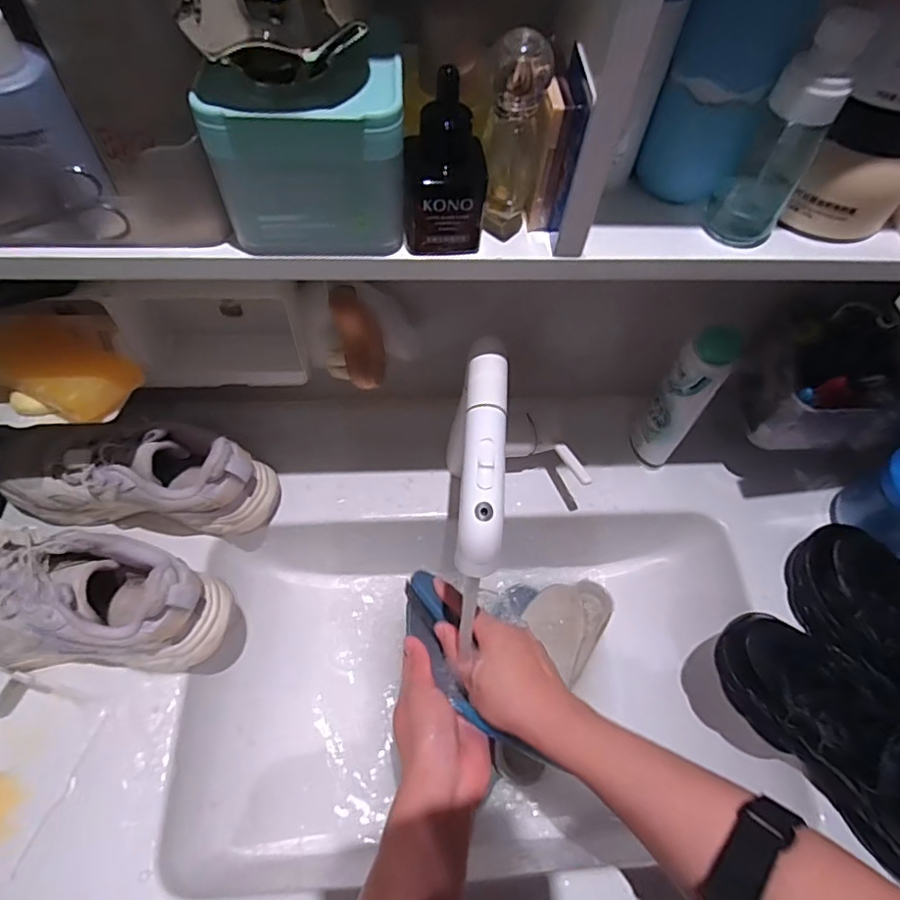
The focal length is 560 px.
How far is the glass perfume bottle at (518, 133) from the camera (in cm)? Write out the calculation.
Opposite edges: (525, 26), (505, 241)
Real span ≈ 11.0 cm
Apparent span = √((525 − 505)² + (241 − 26)²) = 216 px
Depth = focal length × real span ÷ apparent span = 560 × 11.0 ÷ 216 = 28.5 cm
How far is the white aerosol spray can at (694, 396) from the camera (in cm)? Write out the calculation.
Opposite edges: (732, 326), (637, 457)
Real span ≈ 15.3 cm
Apparent span = √((732 − 637)² + (457 − 326)²) = 162 px
Depth = focal length × real span ÷ apparent span = 560 × 15.3 ÷ 162 = 52.9 cm
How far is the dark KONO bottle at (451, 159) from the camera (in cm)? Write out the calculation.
Opposite edges: (443, 65), (447, 255)
Real span ≈ 9.7 cm
Apparent span = √((447 − 443)² + (255 − 65)²) = 190 px
Depth = focal length × real span ÷ apparent span = 560 × 9.7 ÷ 190 = 28.6 cm
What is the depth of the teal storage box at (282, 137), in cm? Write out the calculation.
Opposite edges: (376, 24), (376, 255)
Real span ≈ 11.6 cm
Apparent span = 255 − 24 = 231 px
Depth = focal length × real span ÷ apparent span = 560 × 11.6 ÷ 231 = 28.1 cm
